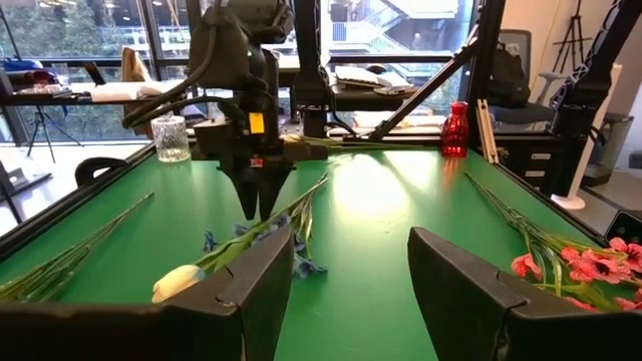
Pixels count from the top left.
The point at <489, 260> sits 75 mm from the camera.
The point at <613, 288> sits 317 mm from the camera.
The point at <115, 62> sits 3333 mm from the camera.
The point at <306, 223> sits 447 mm from the camera.
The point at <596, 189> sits 2615 mm from the camera.
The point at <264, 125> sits 360 mm from the camera.
